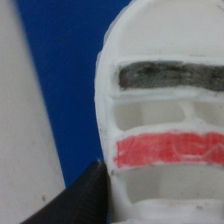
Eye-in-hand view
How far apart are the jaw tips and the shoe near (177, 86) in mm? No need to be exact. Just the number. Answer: 48
